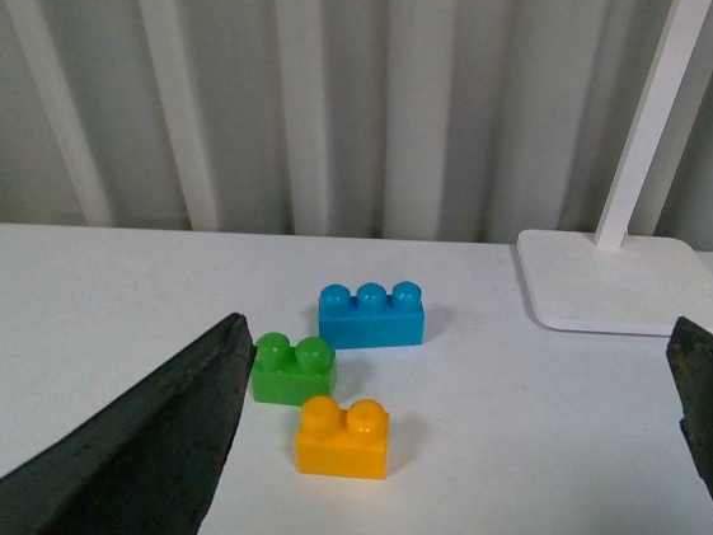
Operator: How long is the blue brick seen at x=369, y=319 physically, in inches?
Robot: I'd guess 3.7 in.
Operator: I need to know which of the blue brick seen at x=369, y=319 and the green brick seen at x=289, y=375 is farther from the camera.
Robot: The more distant is the blue brick.
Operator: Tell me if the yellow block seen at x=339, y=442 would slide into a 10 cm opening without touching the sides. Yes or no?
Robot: Yes
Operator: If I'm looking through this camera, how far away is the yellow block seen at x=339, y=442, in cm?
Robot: I'd estimate 35.0 cm.
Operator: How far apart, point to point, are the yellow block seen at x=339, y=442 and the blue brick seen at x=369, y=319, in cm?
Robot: My estimate is 13.0 cm.
